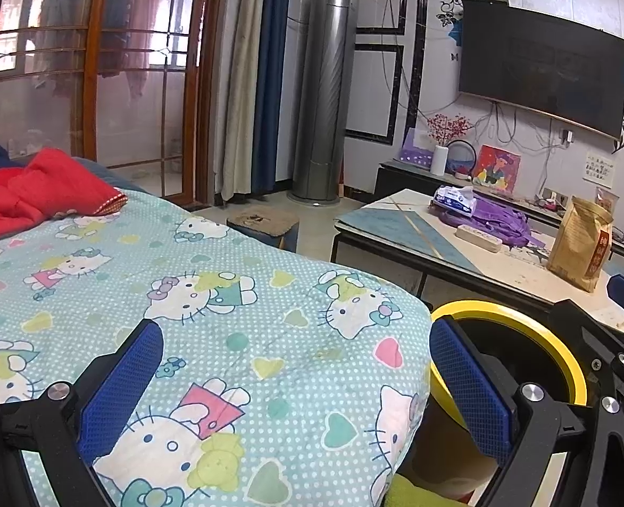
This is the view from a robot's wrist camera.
**Question:** Please estimate how far the surface at x=532, y=213 lies from the bed near x=197, y=301.
**Answer:** 194.9cm.

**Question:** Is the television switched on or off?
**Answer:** It looks switched off, as its screen is dark.

**Question:** Judging from the image, how far is the surface at x=279, y=381 from the surface at x=493, y=99?
**Answer:** 228.3cm.

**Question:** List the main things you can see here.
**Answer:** Bed, red blanket, stool, curtains, table, paper bag, purple cloth or bag, bin, vase of flowers, TV, gripper fingers

**Question:** At what distance from the camera does the surface at x=290, y=354 appear?
**Answer:** 27.8cm.

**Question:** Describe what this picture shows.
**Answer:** A gripper with two blue-padded fingers is in front of a bed with a cartoon cat cover, in a room with a cluttered table, a yellow-rimmed bin and a wall-mounted TV.

